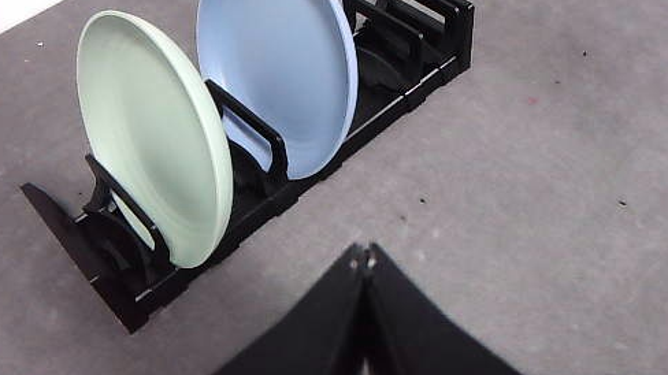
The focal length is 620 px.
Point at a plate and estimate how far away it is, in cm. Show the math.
Location: (153, 125)
Opposite edges: (96, 14), (213, 248)
Size in pixels = √((213 − 96)² + (248 − 14)²) = 262 px
Real size ≈ 18.6 cm
Depth = focal length × real size / size in pixels = 620 × 18.6 / 262 = 44.0 cm
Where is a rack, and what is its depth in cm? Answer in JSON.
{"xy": [412, 36], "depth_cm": 56.5}
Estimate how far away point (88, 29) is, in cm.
46.0
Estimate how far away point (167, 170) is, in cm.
49.2
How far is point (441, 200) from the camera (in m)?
0.528
